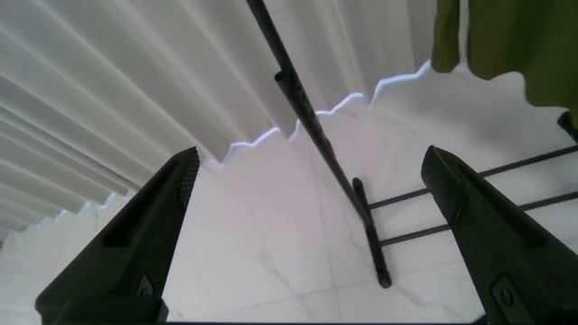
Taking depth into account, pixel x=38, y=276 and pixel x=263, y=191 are 137 centimeters apart.
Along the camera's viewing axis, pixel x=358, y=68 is 122 centimeters out.
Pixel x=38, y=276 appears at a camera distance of 160 centimeters.
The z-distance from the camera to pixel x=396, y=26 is 111 centimeters.
